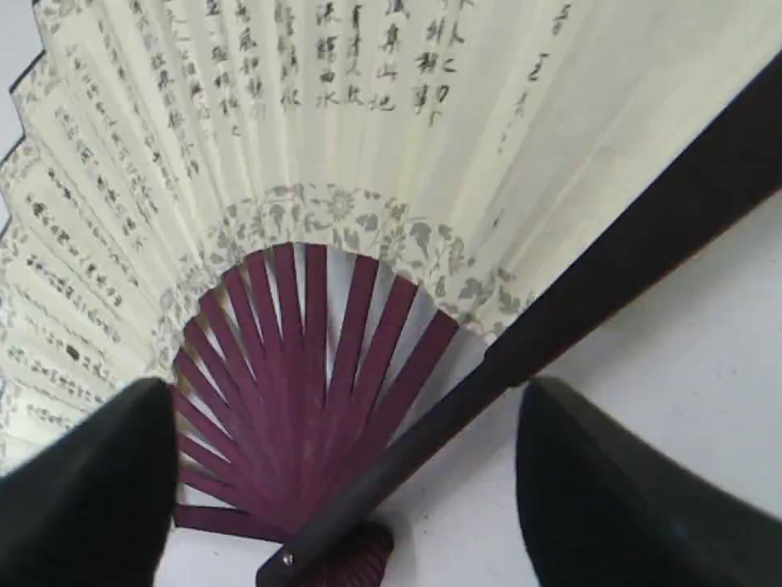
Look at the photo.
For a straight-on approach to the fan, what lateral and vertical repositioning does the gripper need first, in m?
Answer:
left by 0.024 and up by 0.016
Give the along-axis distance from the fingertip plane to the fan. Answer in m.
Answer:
0.162
